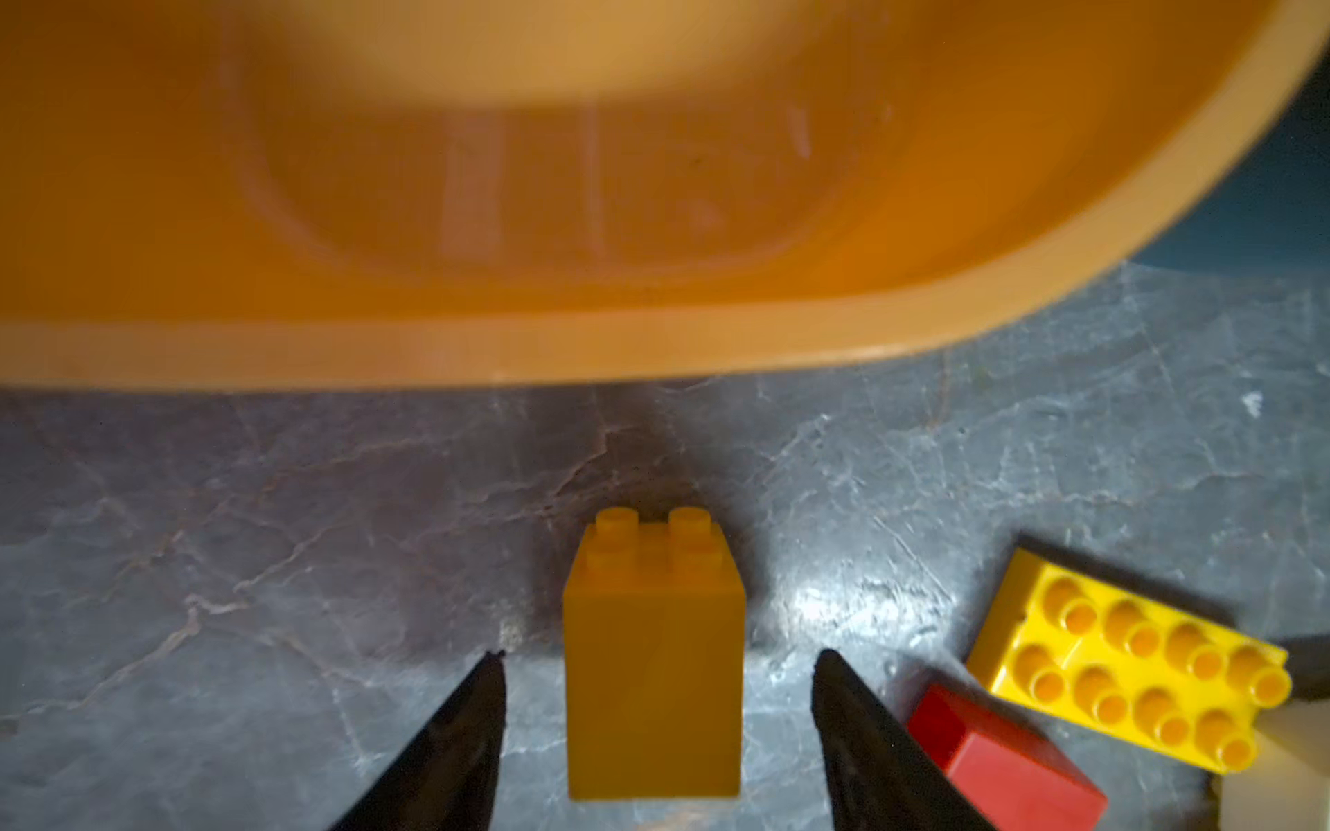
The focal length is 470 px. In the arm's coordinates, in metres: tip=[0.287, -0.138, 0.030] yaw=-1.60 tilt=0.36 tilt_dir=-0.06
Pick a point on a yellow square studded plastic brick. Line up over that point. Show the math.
Yellow square studded plastic brick: at (652, 719)
Going straight down, the gripper lands at: (656, 682)
Gap right in the image ~ -0.001 m
Gap up in the image ~ 0.002 m
Image right, in the arm's axes = (cos(yaw), sin(yaw)) = (cos(-1.60), sin(-1.60)) = (-0.029, -1.000)
Image up, in the arm's axes = (-sin(yaw), cos(yaw)) = (1.000, -0.029)
Move = gap right * image right + gap up * image up = -0.001 * (-0.029, -1.000) + 0.002 * (1.000, -0.029) = (0.002, 0.001) m
New position = tip + move = (0.287, -0.138) + (0.002, 0.001) = (0.289, -0.137) m
Distance to move = sqrt(0.002**2 + 0.001**2) = 0.002 m
Lined up before moving (within 0.02 m)? 0.002 < 0.02, so yes
